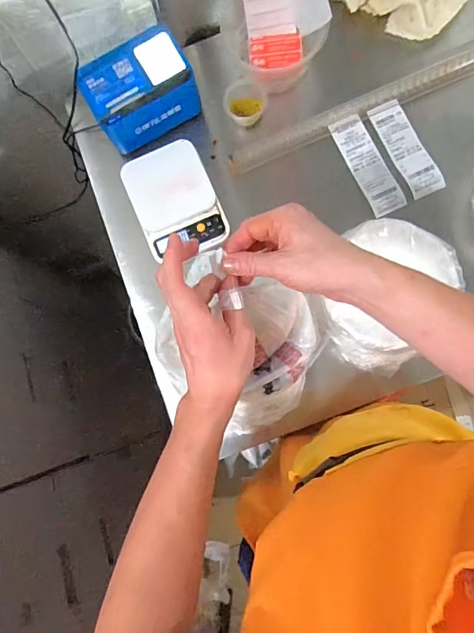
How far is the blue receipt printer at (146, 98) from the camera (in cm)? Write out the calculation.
Edges: (95, 119), (190, 65)
Actual span ≈ 17.9 cm
Span in pixels = sqrt((190 - 95)^2 + (119 - 65)^2) = 109 px
Focal length ≈ 430 px
Depth = focal length * actual span / span in pixels = 430 * 17.9 / 109 = 70.6 cm
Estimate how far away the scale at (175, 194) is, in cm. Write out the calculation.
Edges: (157, 149), (201, 252)
Actual span ≈ 18.4 cm
Span in pixels = sqrt((201 - 157)^2 + (252 - 149)^2) = 112 px
Depth = focal length * actual span / span in pixels = 430 * 18.4 / 112 = 70.6 cm
